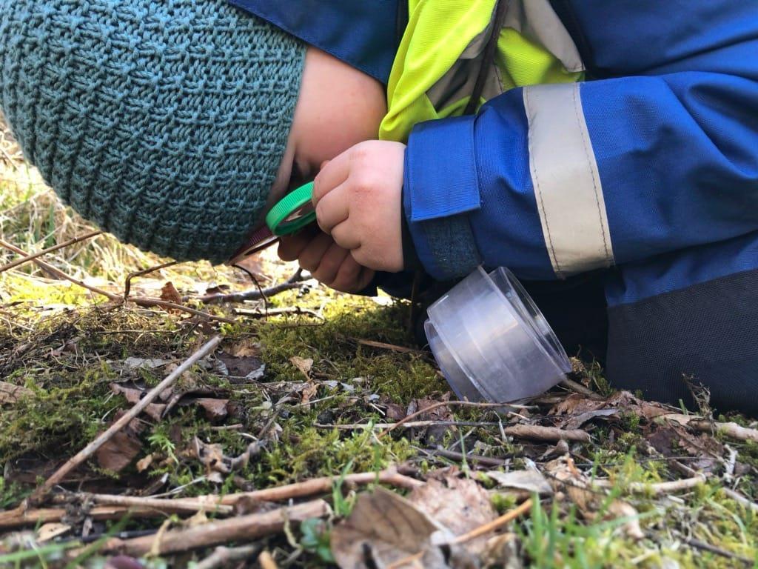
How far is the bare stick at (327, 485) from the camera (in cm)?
26.1
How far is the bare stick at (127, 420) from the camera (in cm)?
28.7
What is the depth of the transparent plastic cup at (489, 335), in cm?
40.6
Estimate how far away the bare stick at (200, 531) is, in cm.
23.7
